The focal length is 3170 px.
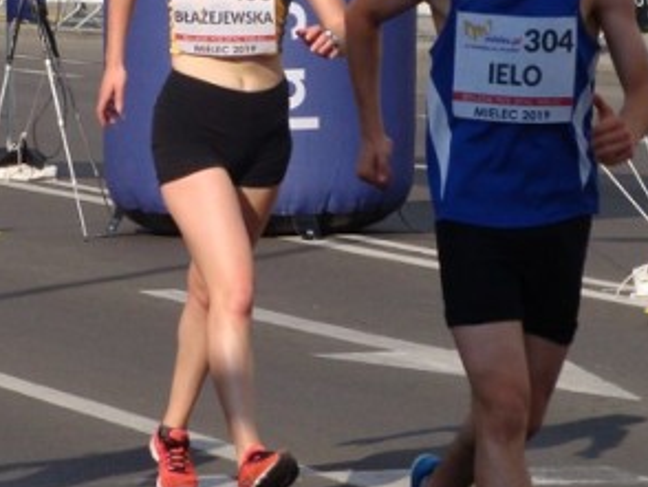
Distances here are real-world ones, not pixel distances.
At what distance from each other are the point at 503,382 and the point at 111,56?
3103 mm

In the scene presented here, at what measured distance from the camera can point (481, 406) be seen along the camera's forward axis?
6.81 meters

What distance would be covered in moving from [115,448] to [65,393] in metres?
1.15

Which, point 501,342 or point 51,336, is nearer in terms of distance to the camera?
point 501,342

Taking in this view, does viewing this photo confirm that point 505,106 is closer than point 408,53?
Yes

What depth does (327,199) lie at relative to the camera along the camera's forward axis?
622 inches

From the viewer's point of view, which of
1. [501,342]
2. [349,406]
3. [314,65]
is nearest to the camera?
[501,342]

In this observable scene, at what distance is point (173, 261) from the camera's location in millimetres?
15075

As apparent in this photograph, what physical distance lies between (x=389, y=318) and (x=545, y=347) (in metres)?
6.03

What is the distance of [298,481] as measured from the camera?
30.0 feet

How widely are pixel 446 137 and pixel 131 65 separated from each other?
8.75 meters

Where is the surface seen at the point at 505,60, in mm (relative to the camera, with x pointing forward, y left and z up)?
(6973, -399, 401)

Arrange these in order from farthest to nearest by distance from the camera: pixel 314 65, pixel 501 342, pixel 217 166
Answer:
pixel 314 65
pixel 217 166
pixel 501 342

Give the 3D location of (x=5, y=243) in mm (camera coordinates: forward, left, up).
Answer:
(15729, 1582, -1)

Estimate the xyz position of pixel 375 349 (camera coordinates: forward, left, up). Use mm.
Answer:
(12050, -196, -401)

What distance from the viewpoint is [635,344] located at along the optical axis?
40.6 ft

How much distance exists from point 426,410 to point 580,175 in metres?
3.57

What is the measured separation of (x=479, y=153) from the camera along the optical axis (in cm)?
699

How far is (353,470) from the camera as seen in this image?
9362 mm

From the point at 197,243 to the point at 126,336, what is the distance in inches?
138

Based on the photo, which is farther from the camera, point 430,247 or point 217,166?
point 430,247

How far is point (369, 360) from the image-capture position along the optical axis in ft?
38.5

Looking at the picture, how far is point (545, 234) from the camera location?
6.93 meters
